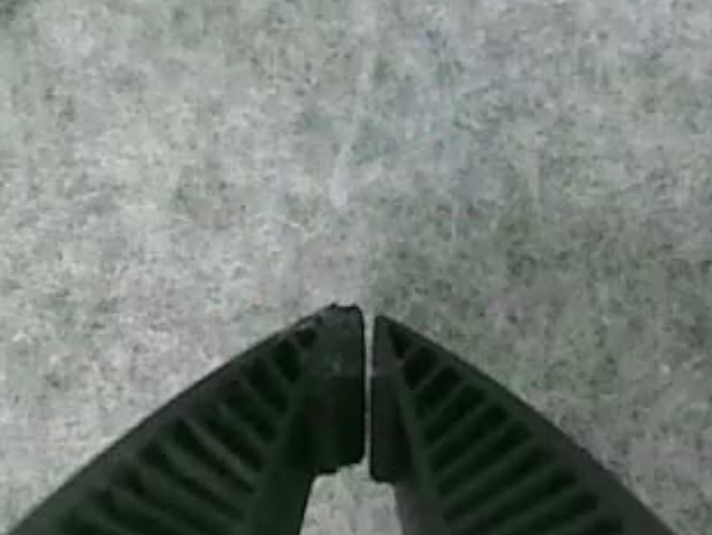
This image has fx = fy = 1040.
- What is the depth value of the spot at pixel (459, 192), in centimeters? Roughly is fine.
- 14 centimeters.
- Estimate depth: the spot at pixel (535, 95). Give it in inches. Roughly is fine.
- 5 inches.
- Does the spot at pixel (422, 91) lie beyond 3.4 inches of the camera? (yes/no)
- Yes.
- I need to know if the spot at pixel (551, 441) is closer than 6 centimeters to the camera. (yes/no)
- No.
